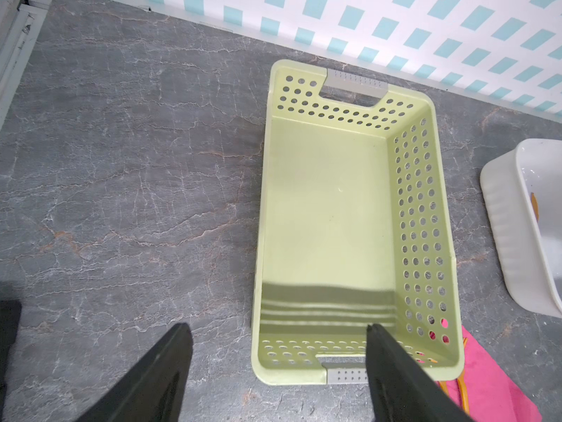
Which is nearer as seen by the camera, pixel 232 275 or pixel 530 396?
pixel 232 275

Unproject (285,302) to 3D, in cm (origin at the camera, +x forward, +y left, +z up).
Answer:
(28.6, -0.5, -10.2)

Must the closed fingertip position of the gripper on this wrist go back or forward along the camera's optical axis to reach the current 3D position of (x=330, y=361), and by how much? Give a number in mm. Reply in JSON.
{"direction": "forward", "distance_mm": 149}

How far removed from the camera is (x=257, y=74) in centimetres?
34.5

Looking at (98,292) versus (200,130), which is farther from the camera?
(200,130)

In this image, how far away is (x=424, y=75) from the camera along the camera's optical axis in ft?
1.494

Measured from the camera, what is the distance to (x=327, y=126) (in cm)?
34.7

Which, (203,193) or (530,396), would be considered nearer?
(203,193)

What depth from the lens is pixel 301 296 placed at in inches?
11.47

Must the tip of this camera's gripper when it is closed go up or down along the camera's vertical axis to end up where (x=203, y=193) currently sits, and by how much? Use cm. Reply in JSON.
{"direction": "up", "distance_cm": 6.9}

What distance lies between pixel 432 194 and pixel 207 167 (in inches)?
10.95

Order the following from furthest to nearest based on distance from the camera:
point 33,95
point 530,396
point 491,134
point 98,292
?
point 491,134 → point 530,396 → point 33,95 → point 98,292

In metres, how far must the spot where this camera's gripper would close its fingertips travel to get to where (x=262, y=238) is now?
0.123

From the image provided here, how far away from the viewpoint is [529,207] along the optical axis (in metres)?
0.325

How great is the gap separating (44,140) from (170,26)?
21.6 cm

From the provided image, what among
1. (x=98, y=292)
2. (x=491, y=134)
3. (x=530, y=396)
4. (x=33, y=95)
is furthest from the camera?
(x=491, y=134)

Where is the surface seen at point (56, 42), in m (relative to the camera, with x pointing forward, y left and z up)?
(0.286, 0.284, 0.199)

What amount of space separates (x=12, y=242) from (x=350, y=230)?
0.378 meters

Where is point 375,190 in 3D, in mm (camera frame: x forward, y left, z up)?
(345, -137, 29)

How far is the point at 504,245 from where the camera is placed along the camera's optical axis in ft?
1.185

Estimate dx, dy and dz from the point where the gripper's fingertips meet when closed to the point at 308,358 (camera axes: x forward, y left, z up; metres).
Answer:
(0.126, -0.028, -0.079)

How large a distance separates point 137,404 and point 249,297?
0.732 ft

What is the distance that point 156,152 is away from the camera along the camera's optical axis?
11.35 inches

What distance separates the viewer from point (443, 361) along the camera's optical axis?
240mm

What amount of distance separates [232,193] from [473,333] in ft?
1.255

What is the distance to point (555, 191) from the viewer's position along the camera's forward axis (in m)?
0.415

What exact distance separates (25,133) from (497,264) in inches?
25.88
